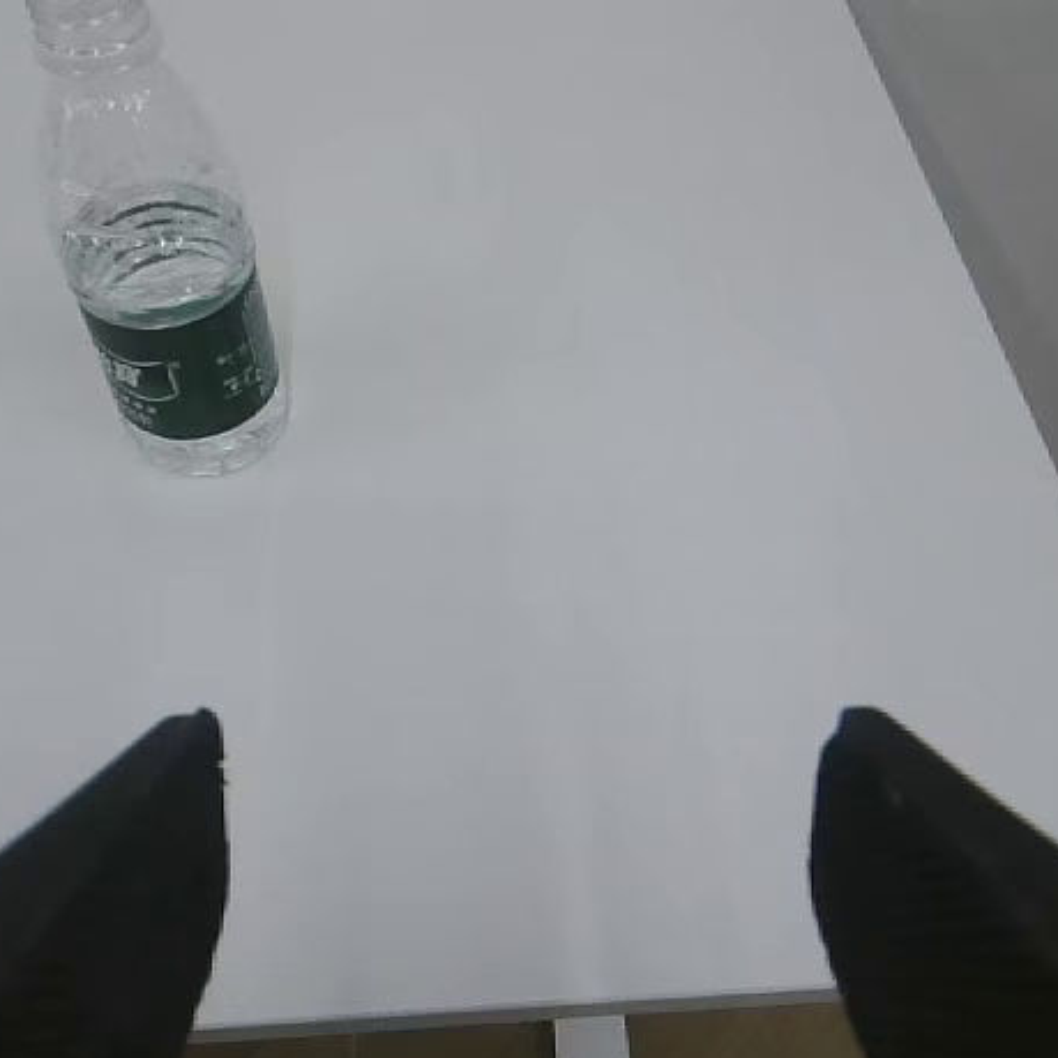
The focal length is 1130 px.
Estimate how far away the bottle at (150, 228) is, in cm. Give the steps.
True size ≈ 5.2 cm
Endpoints: (61, 256), (239, 202)
Size in pixels = √((239 − 61)² + (256 − 202)²) = 186 px
Distance from the camera = focal length × true size / size in pixels = 1130 × 5.2 / 186 = 31.6 cm
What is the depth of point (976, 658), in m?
0.379
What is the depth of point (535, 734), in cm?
35.0
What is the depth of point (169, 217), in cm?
31.8
